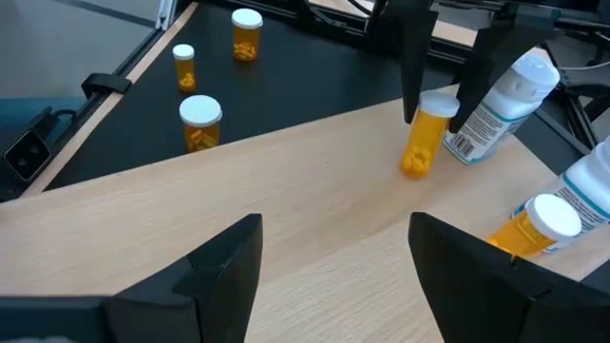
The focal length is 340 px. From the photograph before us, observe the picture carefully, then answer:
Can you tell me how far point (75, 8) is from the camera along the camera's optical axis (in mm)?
1966

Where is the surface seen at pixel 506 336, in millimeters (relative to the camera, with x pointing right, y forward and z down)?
(37, 64, 31)

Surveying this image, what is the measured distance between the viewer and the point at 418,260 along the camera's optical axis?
0.099 metres

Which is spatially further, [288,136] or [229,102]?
[229,102]

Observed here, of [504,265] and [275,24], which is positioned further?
[275,24]

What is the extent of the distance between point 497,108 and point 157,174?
9.52 inches

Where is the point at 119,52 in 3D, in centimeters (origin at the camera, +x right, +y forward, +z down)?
(-99.4, 179.7, -64.0)

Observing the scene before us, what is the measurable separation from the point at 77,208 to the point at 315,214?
0.147 meters

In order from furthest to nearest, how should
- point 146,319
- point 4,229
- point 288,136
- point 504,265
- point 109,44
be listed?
point 109,44
point 288,136
point 4,229
point 504,265
point 146,319

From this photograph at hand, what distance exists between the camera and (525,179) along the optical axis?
285 mm

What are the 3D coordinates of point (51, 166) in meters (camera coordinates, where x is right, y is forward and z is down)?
(-0.287, 0.379, -0.006)

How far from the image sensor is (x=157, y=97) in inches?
18.54

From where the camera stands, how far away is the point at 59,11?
1.928 metres

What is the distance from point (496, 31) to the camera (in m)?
0.210

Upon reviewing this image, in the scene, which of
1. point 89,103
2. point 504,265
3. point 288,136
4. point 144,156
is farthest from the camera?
point 89,103

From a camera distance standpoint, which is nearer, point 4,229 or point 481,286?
point 481,286

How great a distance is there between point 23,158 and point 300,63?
400mm

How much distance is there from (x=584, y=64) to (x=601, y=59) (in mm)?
226

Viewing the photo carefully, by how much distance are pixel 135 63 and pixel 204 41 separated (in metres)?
0.118

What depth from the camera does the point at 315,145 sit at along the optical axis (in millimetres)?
268

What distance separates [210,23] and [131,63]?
16.7 cm

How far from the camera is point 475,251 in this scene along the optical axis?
0.076m

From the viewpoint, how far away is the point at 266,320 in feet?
0.603
